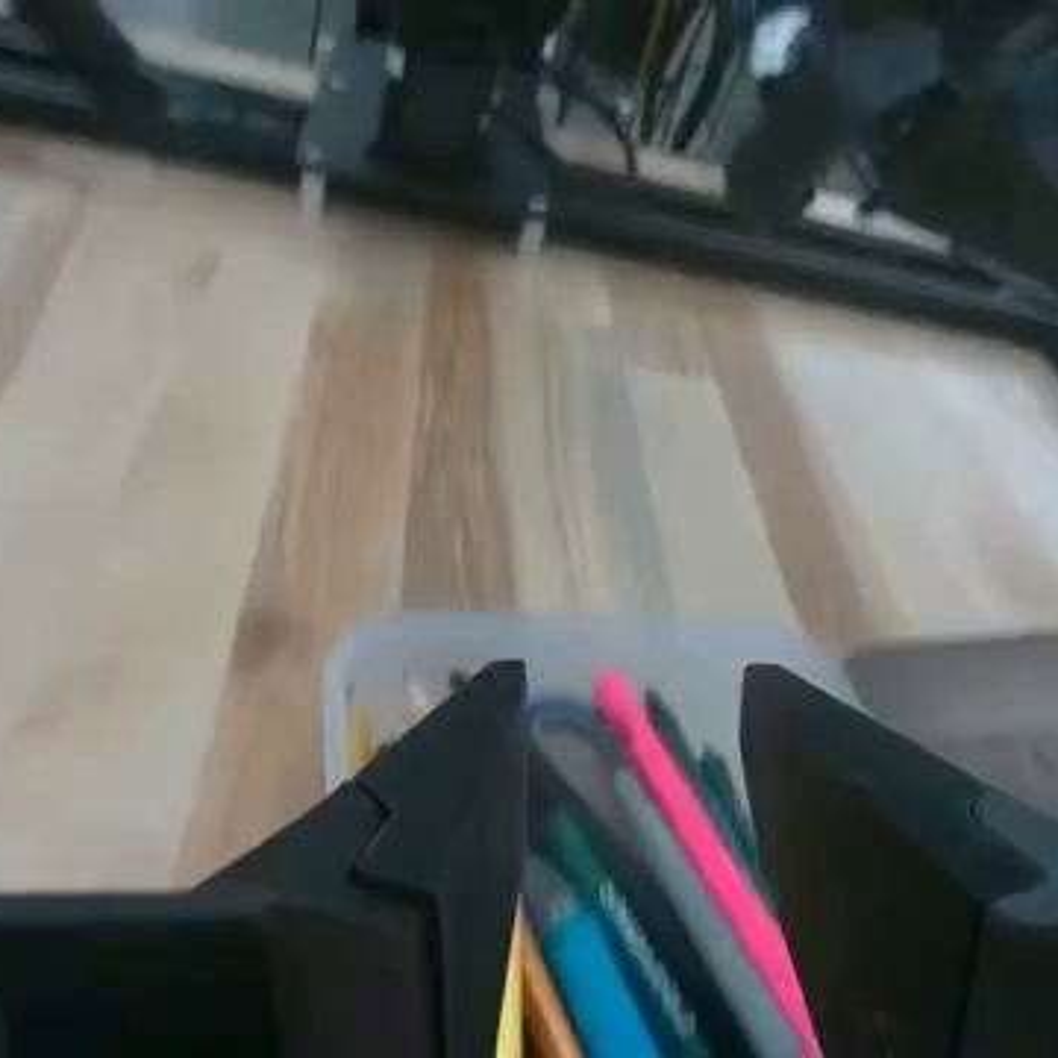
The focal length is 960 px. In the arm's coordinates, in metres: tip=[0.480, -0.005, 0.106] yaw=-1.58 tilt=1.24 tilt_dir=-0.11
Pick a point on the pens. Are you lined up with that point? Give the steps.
Pens: pixel (633, 853)
Going straight down, the gripper lands: below the image
Offset right in the image: about 0.037 m
Offset up in the image: about 0.044 m
Image right, in the arm's axes = (cos(yaw), sin(yaw)) = (cos(-1.58), sin(-1.58)) = (-0.009, -1.000)
Image up, in the arm's axes = (-sin(yaw), cos(yaw)) = (1.000, -0.009)
Move = offset right * image right + offset up * image up = 0.037 * (-0.009, -1.000) + 0.044 * (1.000, -0.009) = (0.044, -0.037) m
Target = tip + move = (0.480, -0.005) + (0.044, -0.037) = (0.524, -0.042) m
Distance to move = sqrt(0.044^2 + (-0.037)^2) = 0.057 m
Lined up (within 0.02 m)? 0.057 >= 0.02, so no
